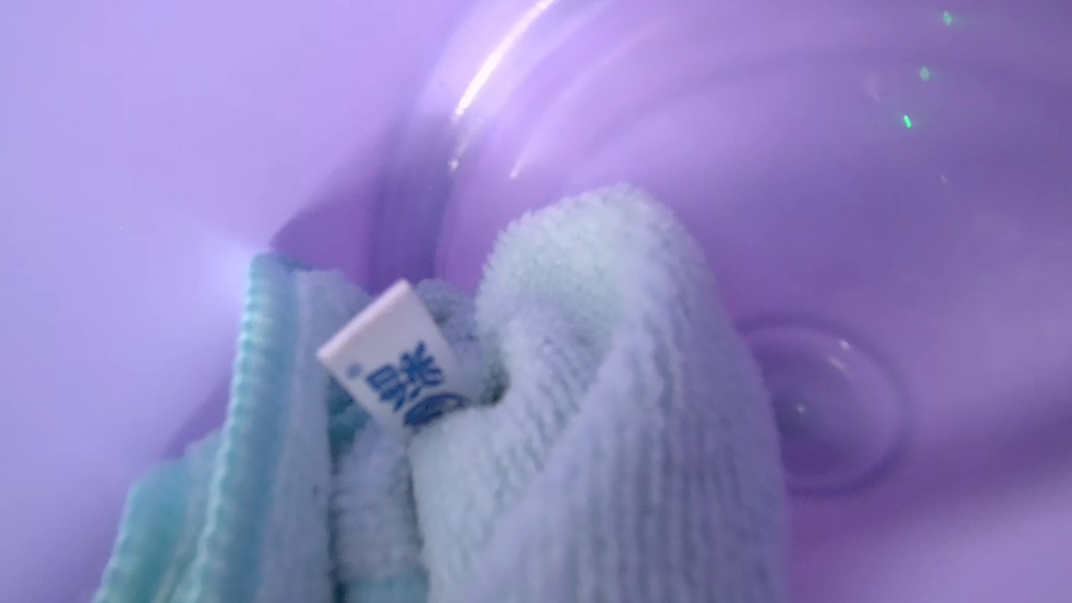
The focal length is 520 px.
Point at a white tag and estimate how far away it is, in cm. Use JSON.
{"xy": [391, 358], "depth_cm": 7.5}
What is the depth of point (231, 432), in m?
0.075
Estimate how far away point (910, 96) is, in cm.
8.0
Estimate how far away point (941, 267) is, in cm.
8.6
